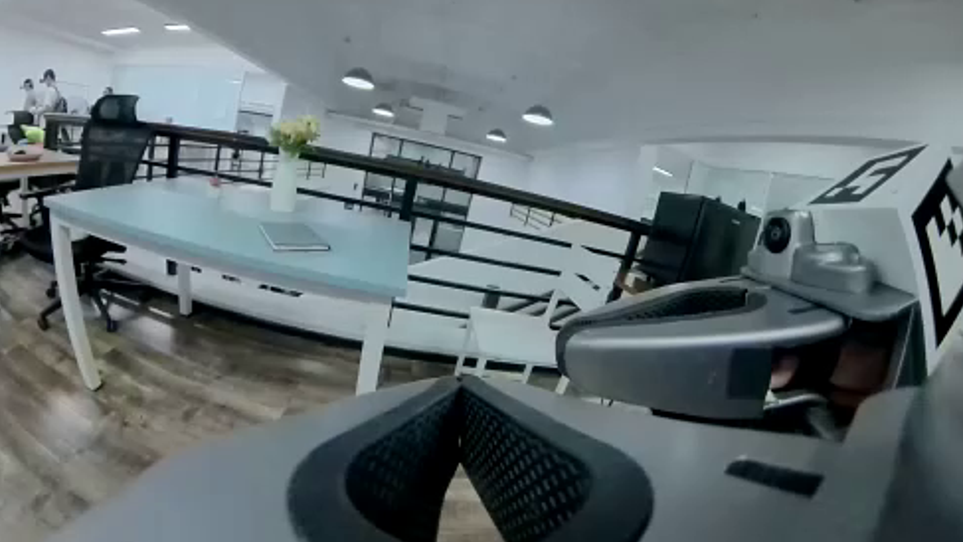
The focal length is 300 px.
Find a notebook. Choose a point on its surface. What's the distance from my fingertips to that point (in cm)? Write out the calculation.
Where the fingertips would meet: pixel (473, 366), depth ≈ 11.0 cm
Notebook: pixel (295, 238), depth ≈ 78.1 cm
Forward = object depth - fingertip depth = 78.1 - 11.0 = 67.1 cm
Right of the fingertips ≈ -45.0 cm
Down from the fingertips ≈ -2.8 cm
Total distance = √(forward² + right² + down²) = √(67.1² + (-45.0)² + (-2.8)²) = 80.8 cm
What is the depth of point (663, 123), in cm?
362.1
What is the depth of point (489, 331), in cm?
130.5
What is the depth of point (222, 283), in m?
1.627
